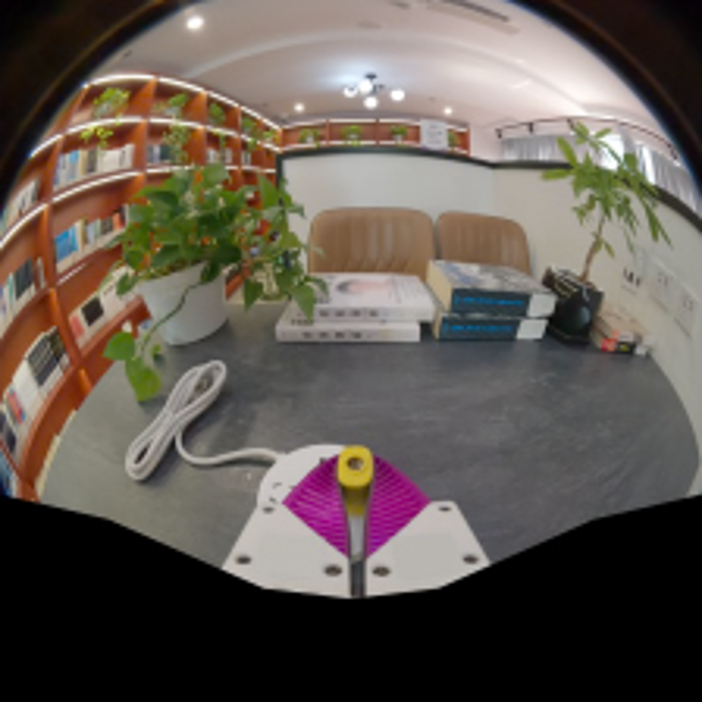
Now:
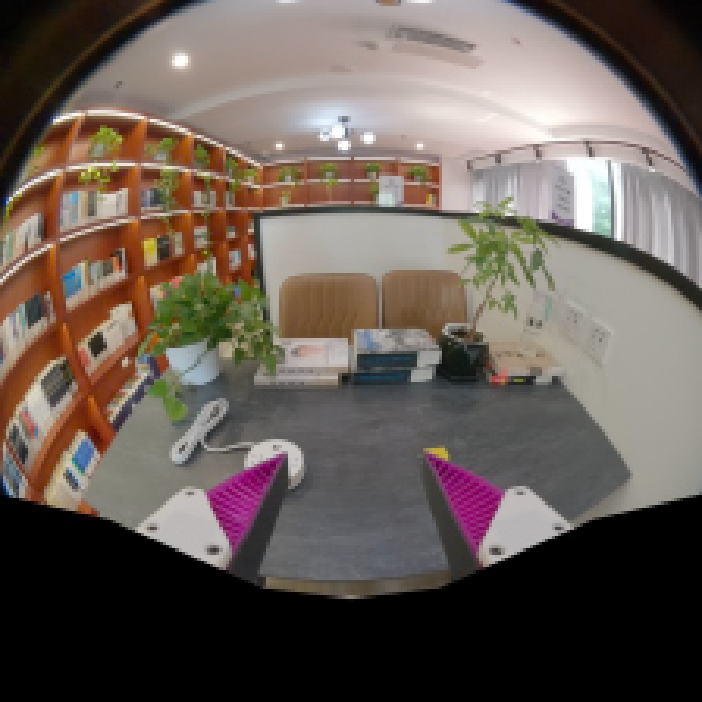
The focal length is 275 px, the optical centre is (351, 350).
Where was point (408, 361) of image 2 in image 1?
[519, 308]
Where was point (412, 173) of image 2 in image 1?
hidden
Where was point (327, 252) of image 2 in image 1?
[362, 196]
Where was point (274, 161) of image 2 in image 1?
[293, 123]
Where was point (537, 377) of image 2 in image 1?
[637, 346]
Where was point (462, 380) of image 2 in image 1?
[573, 341]
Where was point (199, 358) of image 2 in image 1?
[183, 295]
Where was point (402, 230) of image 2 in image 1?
[448, 177]
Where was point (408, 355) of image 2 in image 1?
[520, 298]
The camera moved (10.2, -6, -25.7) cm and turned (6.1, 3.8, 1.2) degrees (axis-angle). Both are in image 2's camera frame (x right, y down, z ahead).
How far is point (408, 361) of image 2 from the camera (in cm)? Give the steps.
Match in image 1: (519, 308)
Lens distortion: too large to triangulate
Estimated depth ≈ 65.1 cm
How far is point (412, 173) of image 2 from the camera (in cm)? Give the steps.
Match in image 1: hidden, so can't triangulate
Estimated depth ≈ 418.4 cm
